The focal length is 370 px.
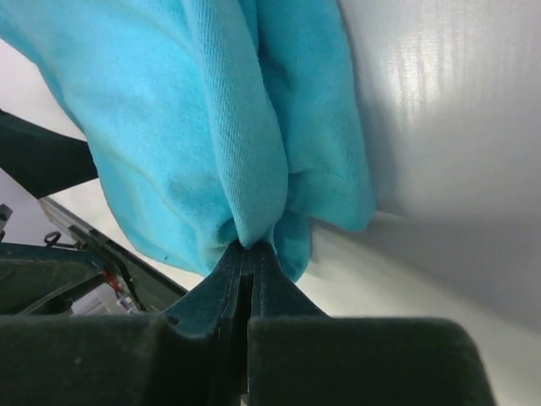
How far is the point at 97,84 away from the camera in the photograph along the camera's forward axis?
14.9cm

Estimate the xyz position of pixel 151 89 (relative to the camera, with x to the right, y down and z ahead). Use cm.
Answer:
(-4.3, -4.1, 13.2)

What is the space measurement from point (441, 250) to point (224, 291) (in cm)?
7.0

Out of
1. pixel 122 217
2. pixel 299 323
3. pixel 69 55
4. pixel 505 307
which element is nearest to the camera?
pixel 299 323

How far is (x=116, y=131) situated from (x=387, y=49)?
4.28 inches

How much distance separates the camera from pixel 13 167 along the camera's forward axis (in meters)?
0.241

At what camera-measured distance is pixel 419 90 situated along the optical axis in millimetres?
94

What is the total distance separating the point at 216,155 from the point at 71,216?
0.569 m

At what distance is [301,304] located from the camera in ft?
0.266

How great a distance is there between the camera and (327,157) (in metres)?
0.117

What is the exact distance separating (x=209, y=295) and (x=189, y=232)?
7.0 cm

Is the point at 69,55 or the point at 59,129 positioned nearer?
the point at 69,55

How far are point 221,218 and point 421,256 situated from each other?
0.227 ft

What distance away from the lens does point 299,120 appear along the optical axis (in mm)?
117

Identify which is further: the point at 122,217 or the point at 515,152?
the point at 122,217

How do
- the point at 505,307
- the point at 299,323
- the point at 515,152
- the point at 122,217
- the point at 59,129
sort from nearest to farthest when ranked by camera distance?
the point at 299,323, the point at 515,152, the point at 505,307, the point at 122,217, the point at 59,129

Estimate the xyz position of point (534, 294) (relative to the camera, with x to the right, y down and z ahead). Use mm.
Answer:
(73, 25, 101)

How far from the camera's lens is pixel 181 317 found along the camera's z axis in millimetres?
74

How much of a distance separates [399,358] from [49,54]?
18.2 centimetres

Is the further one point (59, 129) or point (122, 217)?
point (59, 129)

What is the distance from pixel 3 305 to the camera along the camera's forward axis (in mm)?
183

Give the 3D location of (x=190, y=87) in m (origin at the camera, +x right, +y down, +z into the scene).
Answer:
(-0.026, -0.038, 0.121)

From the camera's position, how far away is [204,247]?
14.4 cm
